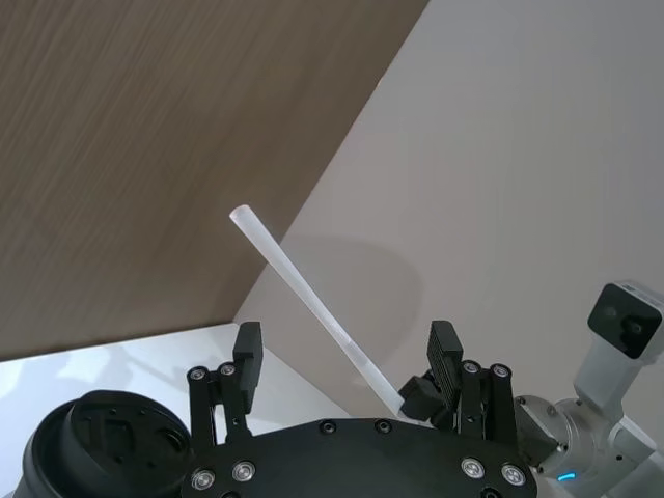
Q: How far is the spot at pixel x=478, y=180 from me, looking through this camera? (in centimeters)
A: Its depth is about 61.1 centimeters.
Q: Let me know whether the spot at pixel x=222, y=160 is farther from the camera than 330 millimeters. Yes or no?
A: yes
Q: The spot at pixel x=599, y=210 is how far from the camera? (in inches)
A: Depth: 21.9 inches.
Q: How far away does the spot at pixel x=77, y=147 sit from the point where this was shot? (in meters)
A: Its depth is about 0.305 meters.
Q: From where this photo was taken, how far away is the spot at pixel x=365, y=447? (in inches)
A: Close to 4.4 inches.
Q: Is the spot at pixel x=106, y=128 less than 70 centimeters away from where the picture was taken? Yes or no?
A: yes
